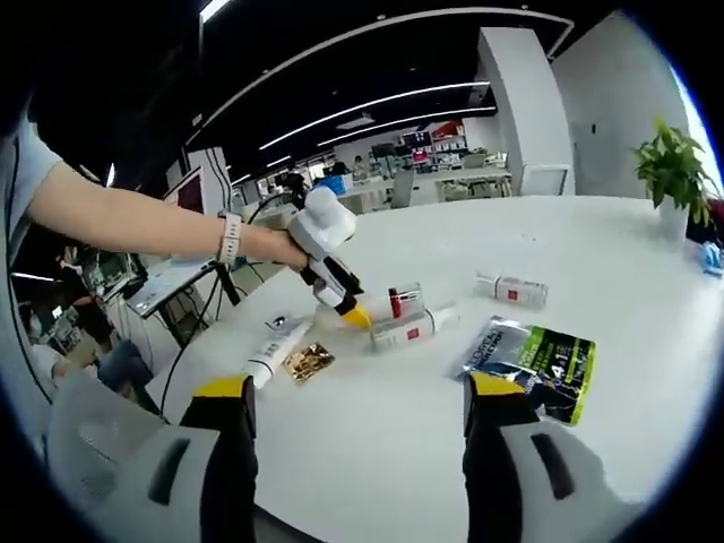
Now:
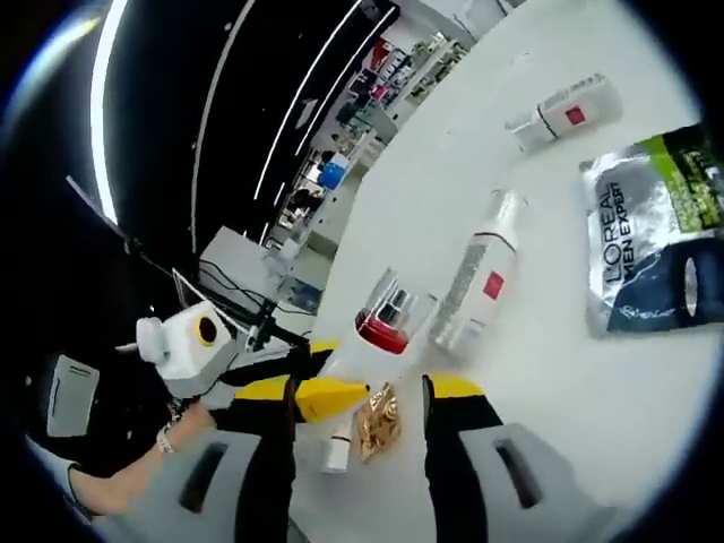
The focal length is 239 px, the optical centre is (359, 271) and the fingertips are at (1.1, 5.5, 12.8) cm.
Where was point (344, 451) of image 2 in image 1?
[263, 373]
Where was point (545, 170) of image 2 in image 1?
[477, 307]
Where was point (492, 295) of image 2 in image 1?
[409, 337]
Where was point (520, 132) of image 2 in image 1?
[480, 282]
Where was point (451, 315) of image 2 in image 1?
[387, 330]
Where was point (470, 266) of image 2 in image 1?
[410, 319]
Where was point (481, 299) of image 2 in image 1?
[403, 334]
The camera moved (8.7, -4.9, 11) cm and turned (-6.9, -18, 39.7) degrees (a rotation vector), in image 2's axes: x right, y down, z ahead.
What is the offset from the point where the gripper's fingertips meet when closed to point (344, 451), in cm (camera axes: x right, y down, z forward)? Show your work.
In image 1: (263, 373)
Lens distortion: too large to triangulate
Estimated depth ~ 18.5 cm
Right of the camera ~ -1.5 cm
Down from the camera ~ 17.8 cm
From the fingertips = (right, down, depth) - fingertips = (-1.5, 17.8, 18.5) - (1.1, 5.5, 12.8) = (-2.6, 12.3, 5.7) cm
Between the fingers? no
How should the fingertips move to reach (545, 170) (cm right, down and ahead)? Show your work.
In image 1: (477, 307)
Lens distortion: too large to triangulate
Estimated depth ~ 13.3 cm
Right of the camera ~ 14.7 cm
Down from the camera ~ -8.0 cm
From the fingertips = (right, down, depth) - fingertips = (14.7, -8.0, 13.3) - (1.1, 5.5, 12.8) = (13.6, -13.5, 0.5) cm
Between the fingers? no
